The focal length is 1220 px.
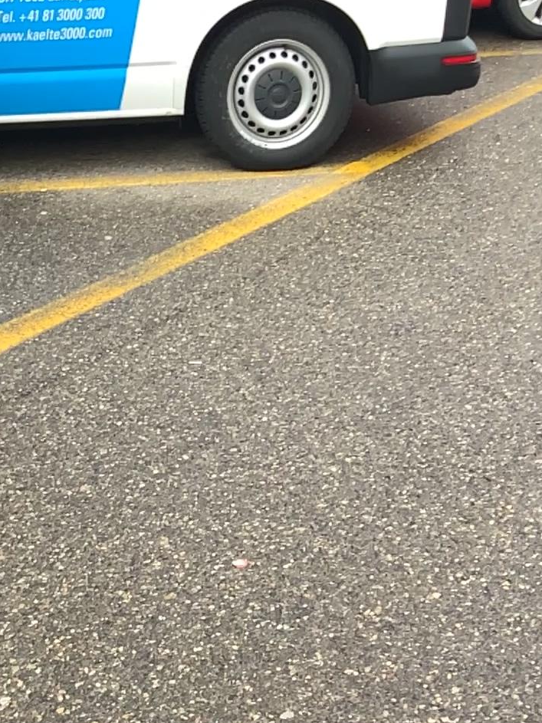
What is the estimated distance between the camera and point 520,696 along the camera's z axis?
2.26 m

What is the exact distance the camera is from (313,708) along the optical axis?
7.26ft

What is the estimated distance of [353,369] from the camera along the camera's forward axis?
3582 mm

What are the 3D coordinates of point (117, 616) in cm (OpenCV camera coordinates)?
(-31, 52, 245)

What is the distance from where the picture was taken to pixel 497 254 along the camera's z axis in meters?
4.47

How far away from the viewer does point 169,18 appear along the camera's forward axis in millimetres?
5086

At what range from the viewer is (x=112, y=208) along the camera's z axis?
193 inches

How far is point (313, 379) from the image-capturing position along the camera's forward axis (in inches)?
138

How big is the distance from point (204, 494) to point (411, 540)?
51 cm

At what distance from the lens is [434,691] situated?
2273 millimetres

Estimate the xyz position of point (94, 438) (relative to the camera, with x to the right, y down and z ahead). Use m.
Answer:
(-0.46, 0.20, 3.16)

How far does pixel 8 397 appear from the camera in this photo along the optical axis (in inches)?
132

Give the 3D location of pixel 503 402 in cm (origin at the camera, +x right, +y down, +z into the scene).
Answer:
(63, 12, 340)
